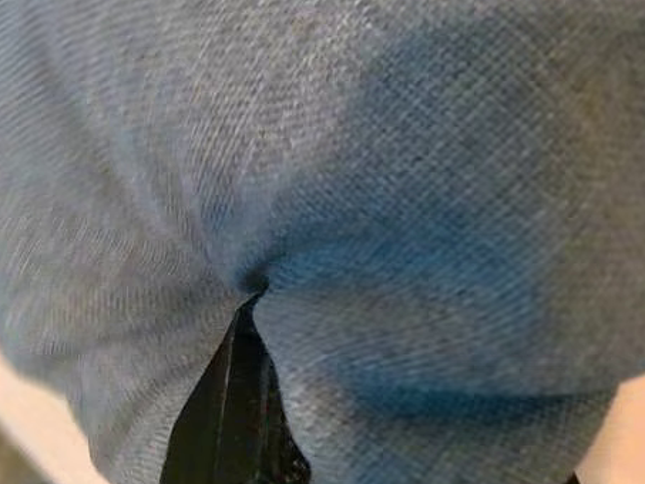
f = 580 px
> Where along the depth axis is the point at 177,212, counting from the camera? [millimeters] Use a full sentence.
In camera coordinates, the point at 177,212 has a depth of 85 millimeters.
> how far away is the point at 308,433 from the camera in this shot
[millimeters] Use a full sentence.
The point at 308,433 sits 63 millimeters from the camera.
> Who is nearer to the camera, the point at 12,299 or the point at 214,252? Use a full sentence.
Measured from the camera, the closer of the point at 12,299 and the point at 214,252 is the point at 214,252.
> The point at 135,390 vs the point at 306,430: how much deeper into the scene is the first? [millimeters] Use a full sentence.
From the camera, the point at 135,390 is more distant than the point at 306,430 by 45 millimeters.
